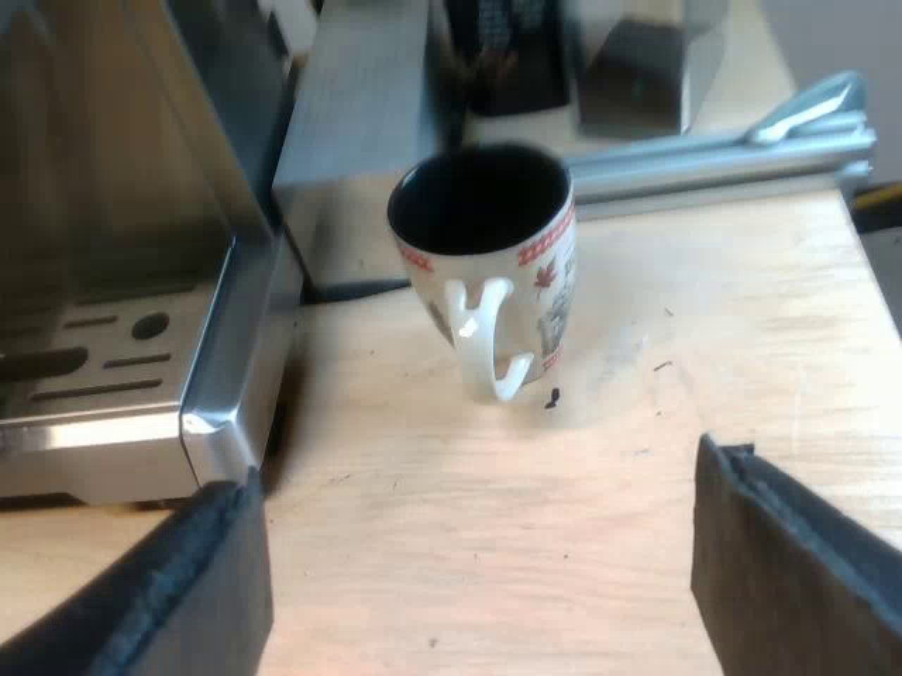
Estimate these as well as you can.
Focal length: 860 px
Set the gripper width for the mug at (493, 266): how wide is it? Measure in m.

I'd say 0.075 m.

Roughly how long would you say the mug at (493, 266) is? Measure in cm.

About 11.8 cm.

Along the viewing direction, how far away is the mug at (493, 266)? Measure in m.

Close to 0.354 m.

